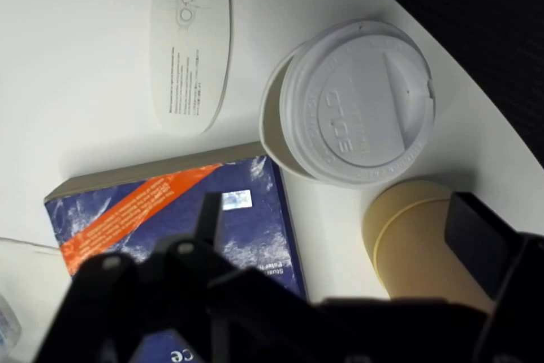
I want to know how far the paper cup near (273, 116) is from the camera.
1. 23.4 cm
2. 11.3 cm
1.

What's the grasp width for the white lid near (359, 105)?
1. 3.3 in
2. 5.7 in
1.

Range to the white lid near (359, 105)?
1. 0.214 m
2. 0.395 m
1.

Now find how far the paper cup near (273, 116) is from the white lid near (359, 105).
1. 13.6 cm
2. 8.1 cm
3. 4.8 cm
3.

